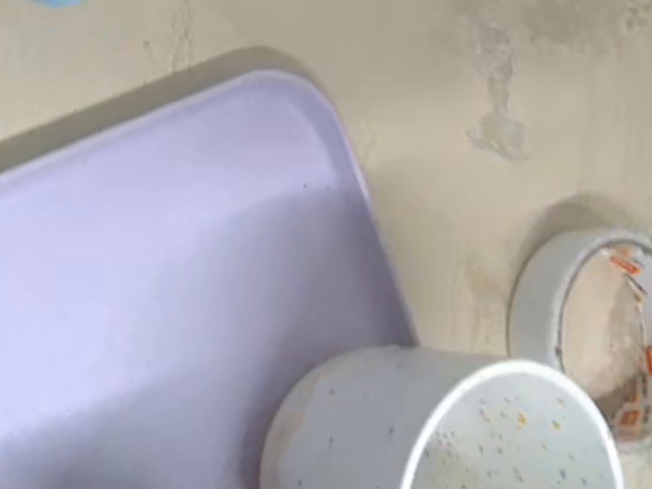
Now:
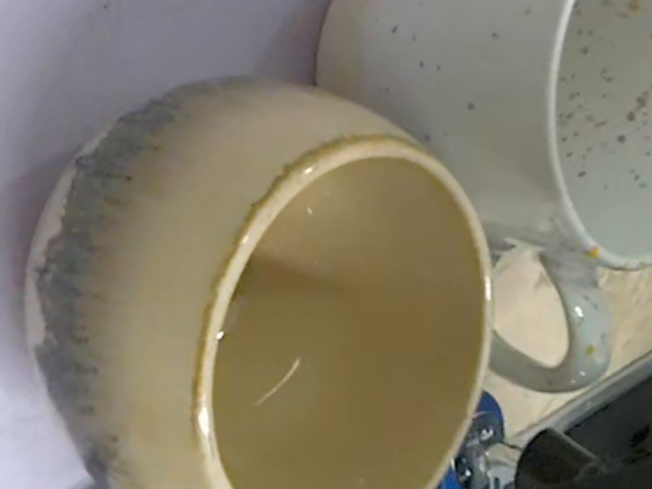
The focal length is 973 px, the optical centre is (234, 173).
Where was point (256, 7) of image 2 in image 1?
[201, 454]
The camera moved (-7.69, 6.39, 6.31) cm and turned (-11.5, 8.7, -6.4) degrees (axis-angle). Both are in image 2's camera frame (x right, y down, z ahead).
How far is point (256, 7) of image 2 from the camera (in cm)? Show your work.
In image 1: (201, 454)
Lens distortion: small, but non-square pixels can throw off triangulation
Depth by eye ≈ 28.5 cm
